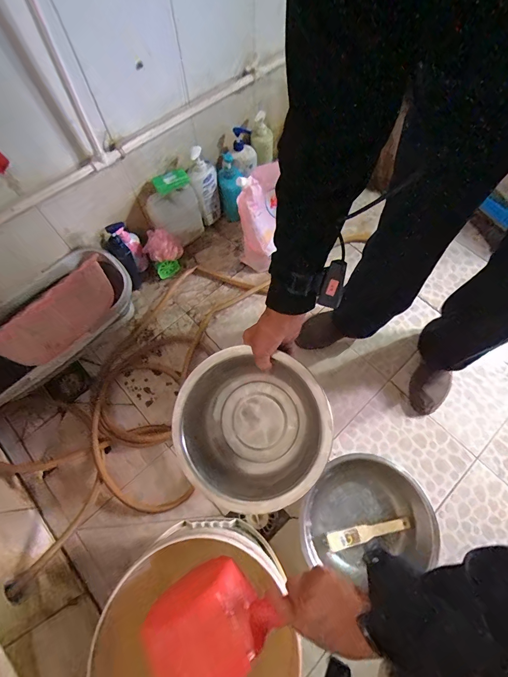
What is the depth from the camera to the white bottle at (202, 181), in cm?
111.5
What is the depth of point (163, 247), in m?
1.017
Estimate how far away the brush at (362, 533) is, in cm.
81.7
